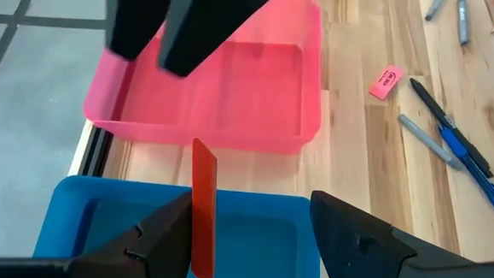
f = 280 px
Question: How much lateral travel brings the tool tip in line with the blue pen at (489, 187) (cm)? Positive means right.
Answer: +26.8

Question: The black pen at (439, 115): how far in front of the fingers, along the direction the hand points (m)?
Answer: 0.234

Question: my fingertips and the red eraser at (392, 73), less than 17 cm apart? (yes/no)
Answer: no

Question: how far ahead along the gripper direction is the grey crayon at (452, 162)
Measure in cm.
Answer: 19.7

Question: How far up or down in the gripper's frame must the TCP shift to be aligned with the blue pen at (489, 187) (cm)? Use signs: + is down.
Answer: +7.9

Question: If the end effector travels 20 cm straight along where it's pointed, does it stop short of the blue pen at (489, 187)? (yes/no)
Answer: no

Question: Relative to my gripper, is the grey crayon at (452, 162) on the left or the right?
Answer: right

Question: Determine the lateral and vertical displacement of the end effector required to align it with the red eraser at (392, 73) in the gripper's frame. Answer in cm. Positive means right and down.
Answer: +19.6, -3.4

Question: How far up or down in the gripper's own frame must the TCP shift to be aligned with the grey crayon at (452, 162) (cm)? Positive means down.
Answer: +5.8

